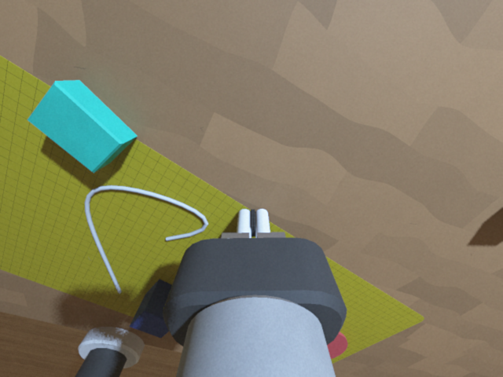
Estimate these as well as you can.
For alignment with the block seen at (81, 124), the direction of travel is left.
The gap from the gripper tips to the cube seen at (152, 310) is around 6 in.
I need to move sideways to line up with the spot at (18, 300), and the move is 13 in left.
